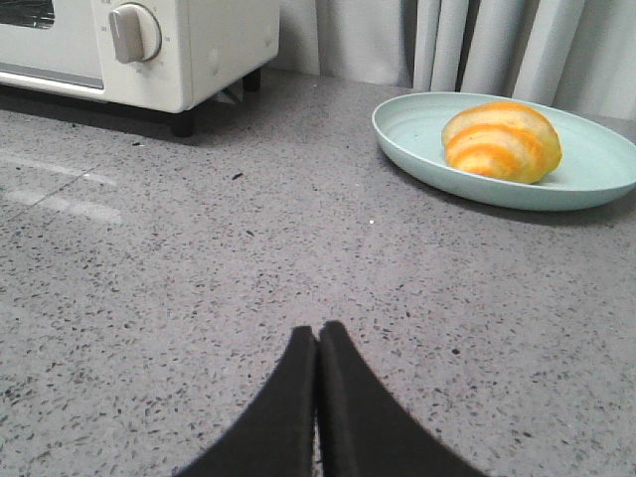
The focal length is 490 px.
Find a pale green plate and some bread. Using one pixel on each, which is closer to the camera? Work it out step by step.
Pale green plate: at (417, 139), depth ≈ 41.9 cm
Bread: at (502, 139), depth ≈ 32.7 cm
Compare the depths: 32.7 < 41.9
Closer to the camera: bread
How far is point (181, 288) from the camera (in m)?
0.230
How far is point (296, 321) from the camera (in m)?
0.217
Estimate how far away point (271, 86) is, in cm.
52.5
